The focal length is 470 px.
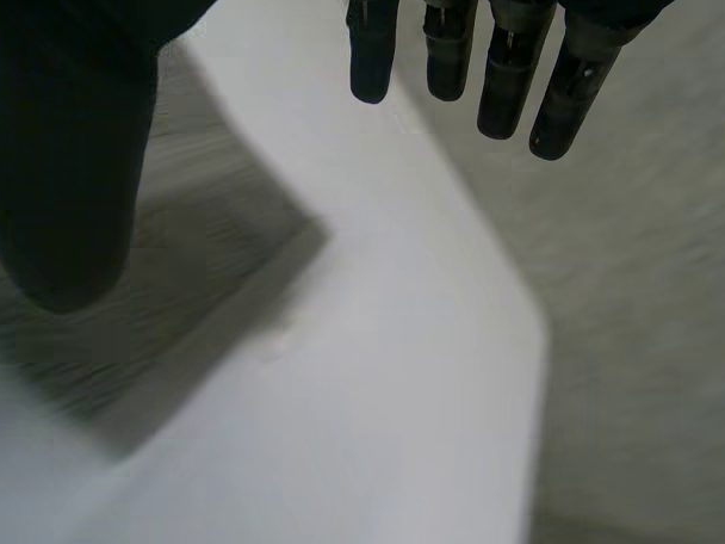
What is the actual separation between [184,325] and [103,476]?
7.2 cm

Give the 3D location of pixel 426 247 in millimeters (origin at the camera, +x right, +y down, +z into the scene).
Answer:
(58, -22, 430)

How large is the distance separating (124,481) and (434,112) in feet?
1.660

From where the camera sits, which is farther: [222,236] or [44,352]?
[222,236]

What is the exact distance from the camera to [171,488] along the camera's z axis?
199 mm

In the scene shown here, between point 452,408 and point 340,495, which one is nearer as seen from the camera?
point 340,495

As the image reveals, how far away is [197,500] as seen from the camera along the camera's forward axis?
0.668ft

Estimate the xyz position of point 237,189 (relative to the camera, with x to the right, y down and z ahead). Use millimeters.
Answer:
(-75, -50, 280)

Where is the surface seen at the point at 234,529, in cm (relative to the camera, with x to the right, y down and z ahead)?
(-5.8, 11.6, 21.2)

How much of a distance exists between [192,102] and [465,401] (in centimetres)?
31.1

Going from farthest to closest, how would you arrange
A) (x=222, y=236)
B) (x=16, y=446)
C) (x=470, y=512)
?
(x=470, y=512) → (x=222, y=236) → (x=16, y=446)

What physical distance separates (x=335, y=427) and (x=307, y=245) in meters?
0.115

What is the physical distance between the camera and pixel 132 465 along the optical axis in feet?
0.634

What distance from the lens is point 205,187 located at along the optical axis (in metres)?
0.260

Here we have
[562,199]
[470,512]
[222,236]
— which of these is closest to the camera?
[222,236]

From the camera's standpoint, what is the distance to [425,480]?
1.062ft

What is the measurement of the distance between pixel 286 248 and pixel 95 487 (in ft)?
0.528

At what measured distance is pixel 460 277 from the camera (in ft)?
1.521

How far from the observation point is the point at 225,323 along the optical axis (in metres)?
0.243

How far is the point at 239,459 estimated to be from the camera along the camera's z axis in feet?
0.733

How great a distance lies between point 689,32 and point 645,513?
2.228 ft

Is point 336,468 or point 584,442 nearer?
point 336,468

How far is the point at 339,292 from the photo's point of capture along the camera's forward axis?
315 millimetres
